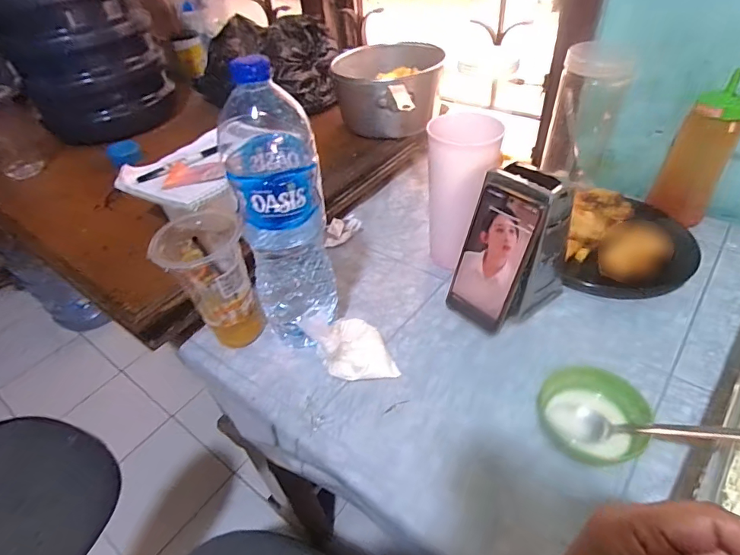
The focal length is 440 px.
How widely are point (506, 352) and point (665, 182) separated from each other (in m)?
0.367

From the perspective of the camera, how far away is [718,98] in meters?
0.549

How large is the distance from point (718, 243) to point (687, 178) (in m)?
0.100

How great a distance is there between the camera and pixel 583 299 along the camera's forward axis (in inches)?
21.78

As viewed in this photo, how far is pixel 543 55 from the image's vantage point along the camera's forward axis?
28.71 inches

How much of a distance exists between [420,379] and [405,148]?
0.451 m

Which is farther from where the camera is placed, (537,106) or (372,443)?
(537,106)

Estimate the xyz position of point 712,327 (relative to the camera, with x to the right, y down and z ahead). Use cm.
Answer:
(39.2, 5.7, 50.3)

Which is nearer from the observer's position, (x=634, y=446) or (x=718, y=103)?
(x=634, y=446)

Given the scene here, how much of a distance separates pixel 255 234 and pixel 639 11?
0.581 metres

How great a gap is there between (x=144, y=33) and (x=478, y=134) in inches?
27.36

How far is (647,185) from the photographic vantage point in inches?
27.23

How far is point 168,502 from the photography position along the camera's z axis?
1131 mm

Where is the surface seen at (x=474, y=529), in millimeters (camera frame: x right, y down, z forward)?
(91, 218, 375)

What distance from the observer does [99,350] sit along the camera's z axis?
1.599m

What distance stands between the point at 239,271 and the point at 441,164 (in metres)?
0.265

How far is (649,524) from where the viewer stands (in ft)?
0.672

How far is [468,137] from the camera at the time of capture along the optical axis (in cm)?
50.8

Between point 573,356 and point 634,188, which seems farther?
point 634,188

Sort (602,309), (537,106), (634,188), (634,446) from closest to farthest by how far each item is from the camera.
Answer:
(634,446), (602,309), (634,188), (537,106)

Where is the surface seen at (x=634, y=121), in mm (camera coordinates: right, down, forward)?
(398, -235, 663)

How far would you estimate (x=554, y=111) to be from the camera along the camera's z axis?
66.7 centimetres

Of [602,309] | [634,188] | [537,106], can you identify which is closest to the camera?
[602,309]
